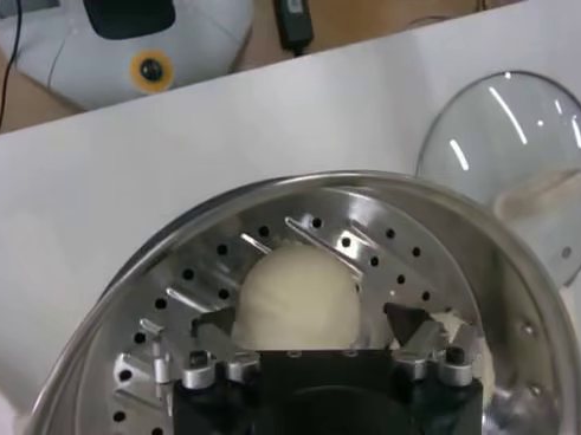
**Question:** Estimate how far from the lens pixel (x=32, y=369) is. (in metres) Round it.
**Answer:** 0.35 m

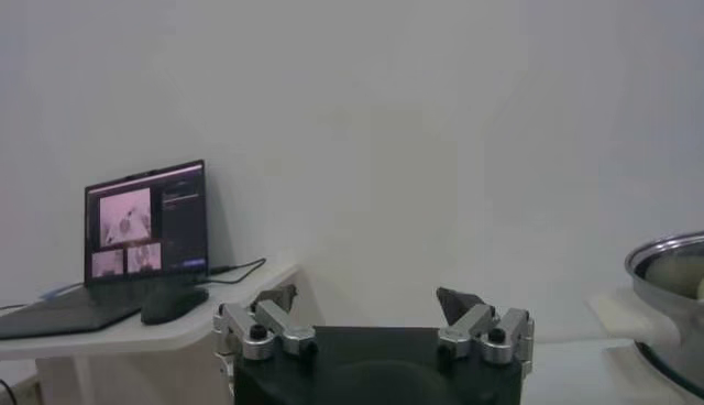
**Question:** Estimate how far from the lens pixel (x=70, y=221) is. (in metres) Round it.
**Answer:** 0.98 m

